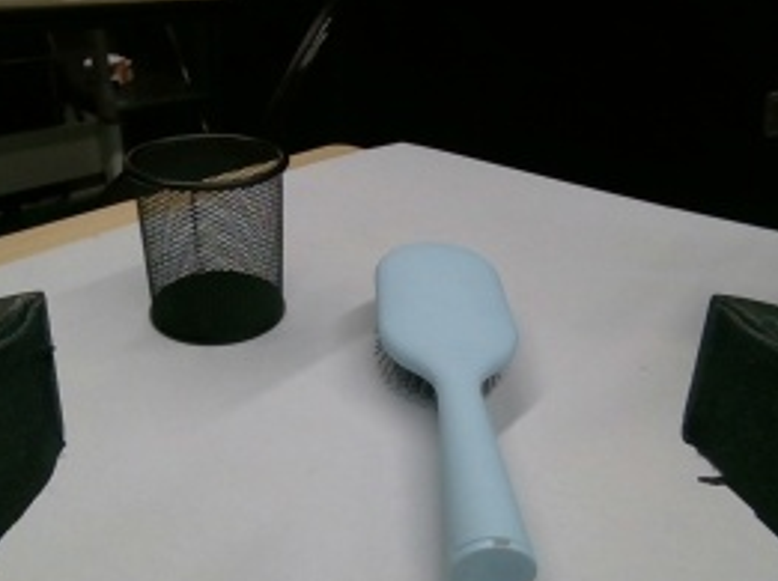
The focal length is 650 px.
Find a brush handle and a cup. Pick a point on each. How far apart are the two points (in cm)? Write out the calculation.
Brush handle: at (490, 561), depth ~ 21.7 cm
Cup: at (207, 198), depth ~ 32.3 cm
Offset across the image ~ 18.3 cm
Depth offset = 32.3 - 21.7 = 10.6 cm
Total distance = sqrt(offset across the image**2 + depth offset**2) = sqrt(18.3**2 + 10.6**2) = 21.1 cm
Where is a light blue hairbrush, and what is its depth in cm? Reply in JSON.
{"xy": [448, 323], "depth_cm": 32.6}
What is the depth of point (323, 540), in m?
0.252
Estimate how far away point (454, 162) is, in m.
0.695
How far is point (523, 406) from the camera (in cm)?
33.0
